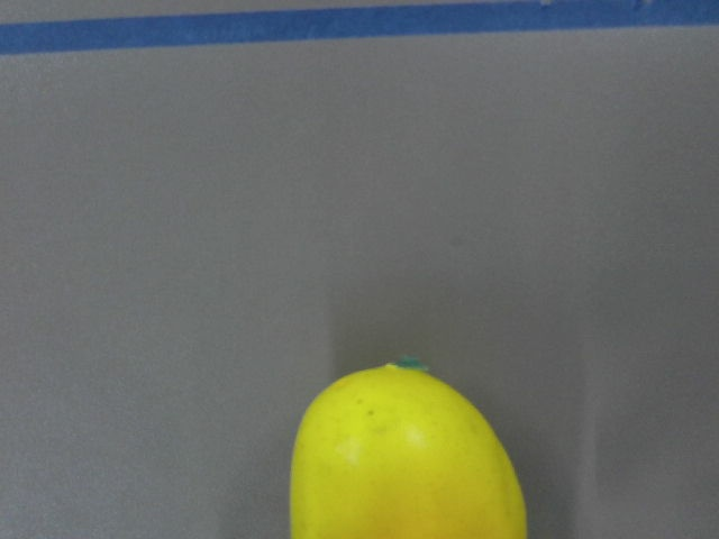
From the lens, the point at column 548, row 378 is about 169 millimeters away.
Along the camera's viewing axis, the point at column 557, row 72 is 167 millimeters out.
The camera sees the point at column 227, row 38 at a depth of 168 millimeters.
From the camera's viewpoint, the farther of the point at column 422, row 484 and the point at column 674, row 54 is the point at column 674, row 54.
As far as I can tell, the point at column 430, row 250 is 169 millimeters from the camera.
